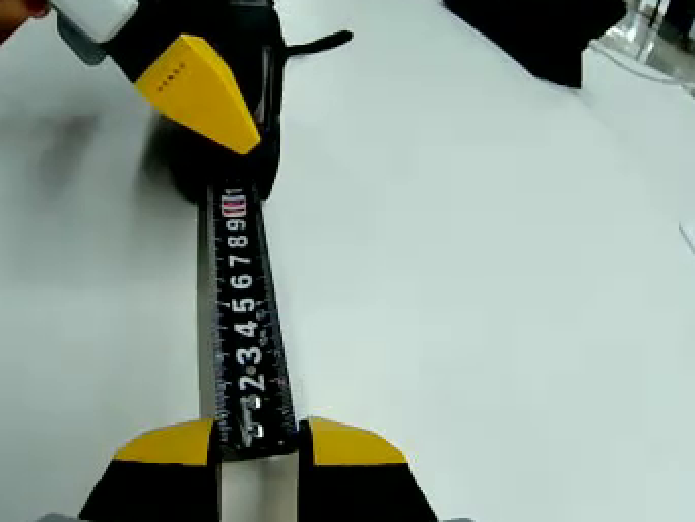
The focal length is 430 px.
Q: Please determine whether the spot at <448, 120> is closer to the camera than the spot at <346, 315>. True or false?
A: False.
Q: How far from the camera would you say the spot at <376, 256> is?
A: 19.6 centimetres.
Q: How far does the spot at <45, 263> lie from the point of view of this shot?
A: 15.2 centimetres.
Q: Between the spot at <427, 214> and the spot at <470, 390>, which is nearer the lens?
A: The spot at <470, 390>.
